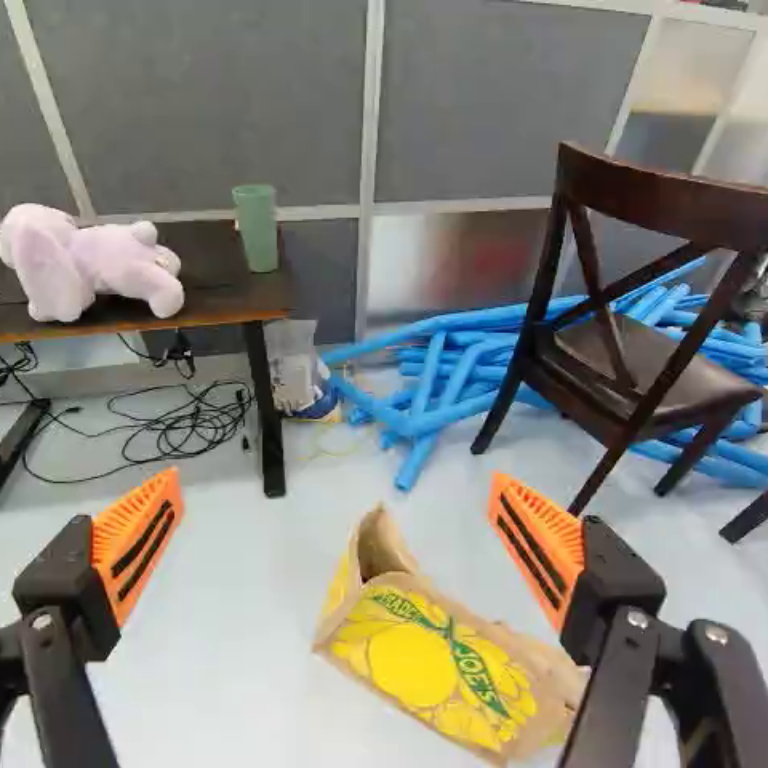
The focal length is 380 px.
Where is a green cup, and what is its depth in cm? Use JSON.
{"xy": [258, 228], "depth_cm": 82.3}
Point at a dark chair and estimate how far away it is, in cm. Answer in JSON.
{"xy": [618, 346], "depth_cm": 76.1}
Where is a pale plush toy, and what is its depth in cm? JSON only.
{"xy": [84, 261], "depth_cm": 66.9}
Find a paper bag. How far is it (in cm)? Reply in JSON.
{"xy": [431, 661], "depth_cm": 73.4}
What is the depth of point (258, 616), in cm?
93.2
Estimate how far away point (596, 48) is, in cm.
104.0
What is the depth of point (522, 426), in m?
1.431
